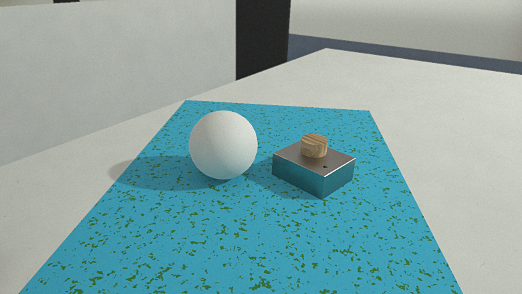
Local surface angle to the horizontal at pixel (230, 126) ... 36 deg
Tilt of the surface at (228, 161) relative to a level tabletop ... 90 deg
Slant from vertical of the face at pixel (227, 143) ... 27 deg
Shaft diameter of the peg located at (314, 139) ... 26 millimetres
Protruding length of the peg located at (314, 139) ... 14 millimetres
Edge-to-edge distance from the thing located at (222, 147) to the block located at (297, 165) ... 16 millimetres
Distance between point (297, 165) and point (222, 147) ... 74 millimetres
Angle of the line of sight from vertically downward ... 64 deg
